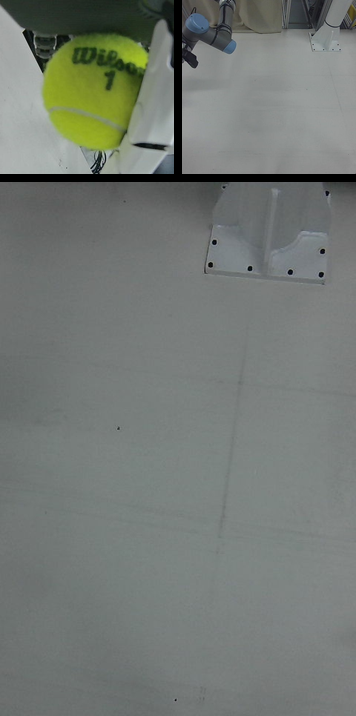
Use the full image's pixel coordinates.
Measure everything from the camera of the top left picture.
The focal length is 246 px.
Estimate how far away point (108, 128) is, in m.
0.100
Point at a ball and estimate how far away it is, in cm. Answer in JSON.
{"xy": [94, 91], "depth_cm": 9.6}
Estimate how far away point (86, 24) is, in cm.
9.2
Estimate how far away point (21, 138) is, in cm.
49.7
